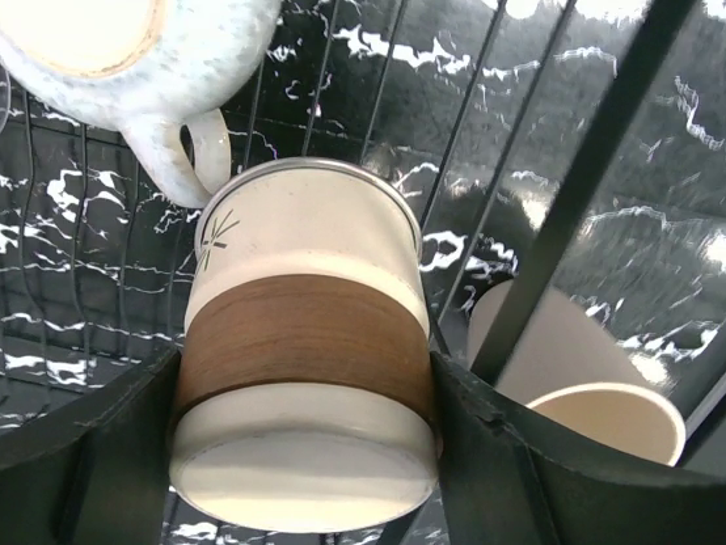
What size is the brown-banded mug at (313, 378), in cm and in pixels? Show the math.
Physical size ~ 10.4 cm
Opposite edges: (295, 532), (339, 161)
Size in pixels = sqrt((339 - 295)**2 + (532 - 161)**2) = 374 px
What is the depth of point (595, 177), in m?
0.106
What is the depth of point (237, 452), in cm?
10.7
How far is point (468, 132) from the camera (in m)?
0.250
